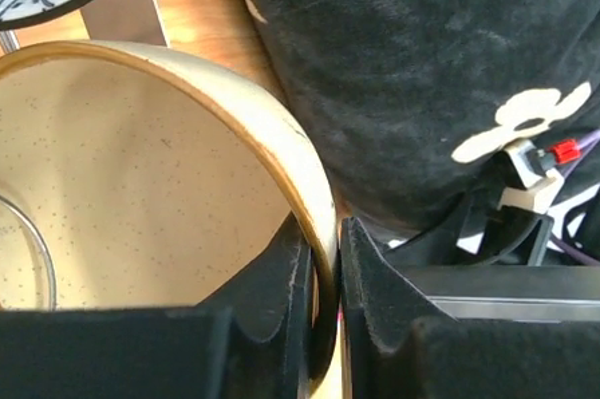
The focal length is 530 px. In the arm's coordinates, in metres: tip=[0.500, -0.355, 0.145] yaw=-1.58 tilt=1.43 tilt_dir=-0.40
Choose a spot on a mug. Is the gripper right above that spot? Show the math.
Mug: pixel (157, 169)
Spot straight below the gripper: (229, 226)
Error right in the picture: about -0.015 m
Error up in the picture: about 0.015 m
Picture right, in the arm's axes = (cos(yaw), sin(yaw)) = (cos(-1.58), sin(-1.58)) = (-0.009, -1.000)
Picture up, in the arm's axes = (-sin(yaw), cos(yaw)) = (1.000, -0.009)
Move = error right * picture right + error up * picture up = -0.015 * (-0.009, -1.000) + 0.015 * (1.000, -0.009) = (0.015, 0.015) m
New position = tip + move = (0.500, -0.355) + (0.015, 0.015) = (0.515, -0.340) m
Distance to move = sqrt(0.015^2 + 0.015^2) = 0.021 m
Lined up (within 0.02 m)? 0.021 >= 0.02, so no
